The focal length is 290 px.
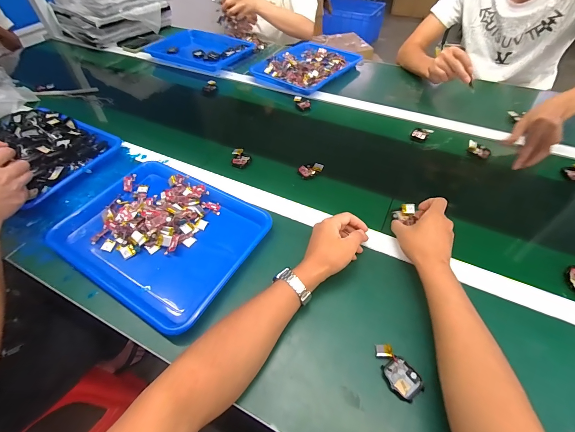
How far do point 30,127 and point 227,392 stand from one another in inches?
29.05

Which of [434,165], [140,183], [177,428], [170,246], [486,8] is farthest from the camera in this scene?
[434,165]

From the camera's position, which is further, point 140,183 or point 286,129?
point 286,129

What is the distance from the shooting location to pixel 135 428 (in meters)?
0.28

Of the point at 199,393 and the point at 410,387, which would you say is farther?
the point at 410,387

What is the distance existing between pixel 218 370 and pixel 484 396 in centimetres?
27.6

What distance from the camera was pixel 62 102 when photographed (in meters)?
0.98

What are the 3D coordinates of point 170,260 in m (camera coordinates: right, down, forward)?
(-0.197, 0.074, 0.488)

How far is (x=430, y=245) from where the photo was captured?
16.75 inches

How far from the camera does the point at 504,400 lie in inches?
10.94

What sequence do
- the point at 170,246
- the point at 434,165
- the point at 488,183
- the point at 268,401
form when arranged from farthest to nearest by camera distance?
the point at 434,165 > the point at 488,183 > the point at 170,246 > the point at 268,401

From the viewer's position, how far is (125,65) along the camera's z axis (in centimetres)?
114.2

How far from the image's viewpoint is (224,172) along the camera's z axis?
639mm

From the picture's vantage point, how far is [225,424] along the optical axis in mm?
533

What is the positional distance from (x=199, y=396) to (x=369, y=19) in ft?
9.45

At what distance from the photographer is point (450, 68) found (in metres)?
0.71

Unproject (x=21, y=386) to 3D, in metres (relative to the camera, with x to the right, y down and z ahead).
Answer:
(-0.480, 0.307, 0.521)

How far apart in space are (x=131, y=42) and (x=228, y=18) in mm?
409

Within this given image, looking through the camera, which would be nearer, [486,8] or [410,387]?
[410,387]

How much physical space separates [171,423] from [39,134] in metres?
0.70

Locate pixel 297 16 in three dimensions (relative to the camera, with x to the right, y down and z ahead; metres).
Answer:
(0.037, -0.718, 1.040)

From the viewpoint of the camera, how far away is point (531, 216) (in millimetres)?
922

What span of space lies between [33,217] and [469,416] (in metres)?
0.73
